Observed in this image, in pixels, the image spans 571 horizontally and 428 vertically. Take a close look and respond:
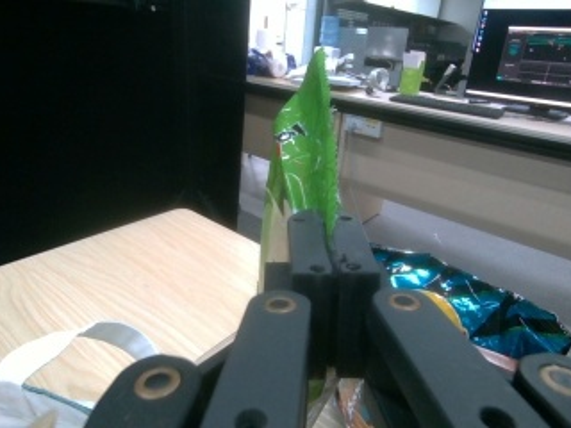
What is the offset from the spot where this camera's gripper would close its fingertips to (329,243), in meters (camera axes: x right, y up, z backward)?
(0.002, 0.000, 0.020)

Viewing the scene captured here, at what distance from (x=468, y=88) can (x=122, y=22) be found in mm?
1442

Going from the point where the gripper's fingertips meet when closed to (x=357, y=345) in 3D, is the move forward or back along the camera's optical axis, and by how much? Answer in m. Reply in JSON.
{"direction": "back", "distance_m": 0.031}

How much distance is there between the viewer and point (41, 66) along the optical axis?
1180 millimetres

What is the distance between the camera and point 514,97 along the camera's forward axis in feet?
5.34

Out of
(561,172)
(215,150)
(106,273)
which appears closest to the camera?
(106,273)

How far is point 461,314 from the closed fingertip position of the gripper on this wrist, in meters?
0.19

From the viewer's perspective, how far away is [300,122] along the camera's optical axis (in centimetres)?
14.2

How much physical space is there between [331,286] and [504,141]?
1037 mm

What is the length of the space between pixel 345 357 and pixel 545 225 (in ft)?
5.20

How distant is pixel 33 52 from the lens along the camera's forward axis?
115.1cm

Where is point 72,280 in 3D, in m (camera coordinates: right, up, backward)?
(-0.302, -0.095, -0.545)

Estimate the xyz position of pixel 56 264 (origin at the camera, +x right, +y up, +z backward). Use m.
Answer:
(-0.344, -0.076, -0.577)

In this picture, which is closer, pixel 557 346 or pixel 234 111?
pixel 557 346

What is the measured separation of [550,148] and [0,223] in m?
1.57

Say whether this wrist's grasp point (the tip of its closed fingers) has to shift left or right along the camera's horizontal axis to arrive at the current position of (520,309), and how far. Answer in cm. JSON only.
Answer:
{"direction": "right", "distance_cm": 13.2}

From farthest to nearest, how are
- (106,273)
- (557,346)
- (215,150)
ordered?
(215,150) > (106,273) > (557,346)

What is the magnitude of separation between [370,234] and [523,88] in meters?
0.97

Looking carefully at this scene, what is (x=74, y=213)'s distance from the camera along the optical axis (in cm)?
139.8

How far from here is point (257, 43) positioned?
206.1 centimetres

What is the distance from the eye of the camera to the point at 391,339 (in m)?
0.06

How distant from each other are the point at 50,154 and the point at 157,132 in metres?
0.40

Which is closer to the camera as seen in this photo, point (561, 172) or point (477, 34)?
point (561, 172)

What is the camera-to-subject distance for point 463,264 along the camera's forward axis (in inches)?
74.81

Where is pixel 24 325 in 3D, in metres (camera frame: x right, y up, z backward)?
(-0.315, -0.134, -0.462)

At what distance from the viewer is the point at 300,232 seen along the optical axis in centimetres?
9.7
